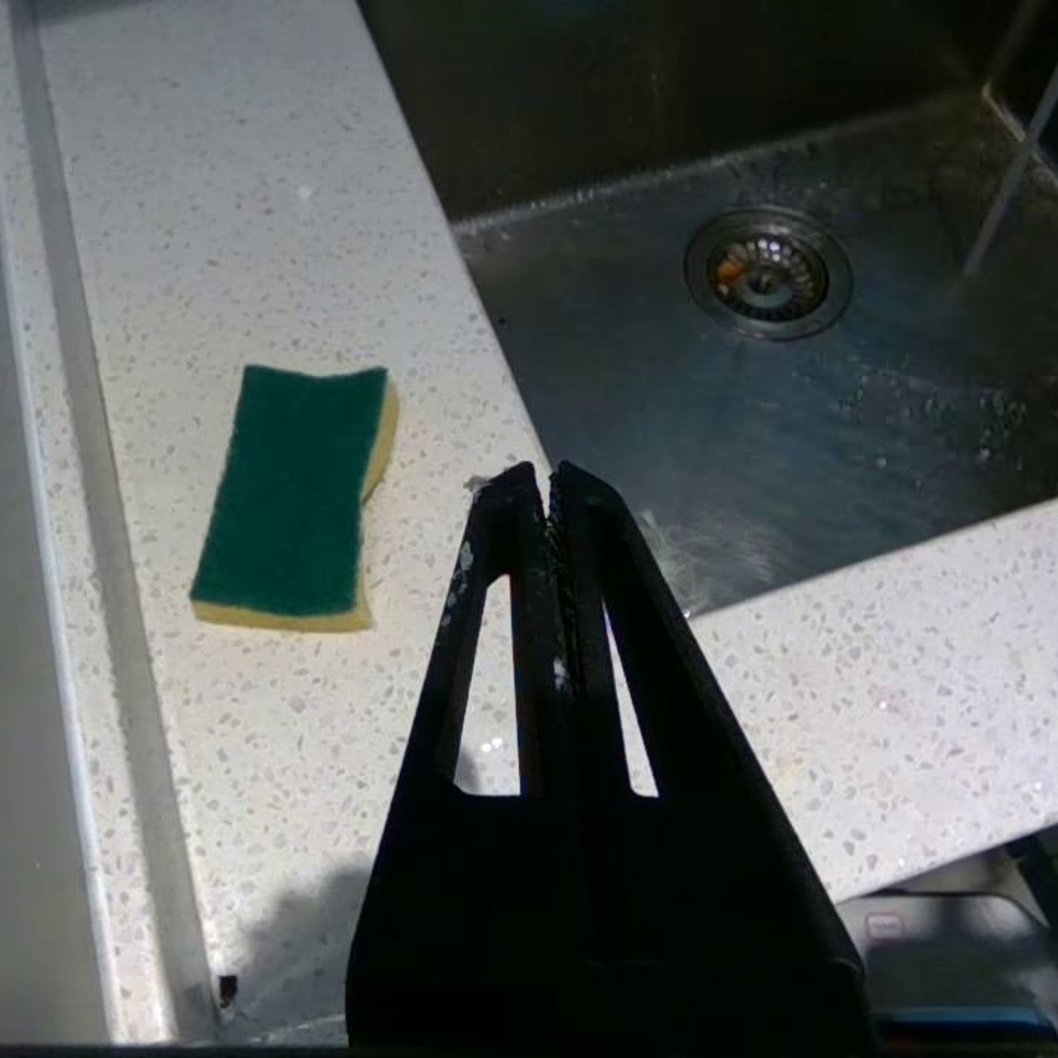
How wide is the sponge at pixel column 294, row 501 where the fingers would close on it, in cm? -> 5.9 cm
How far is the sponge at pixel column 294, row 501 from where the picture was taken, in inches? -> 14.4 in
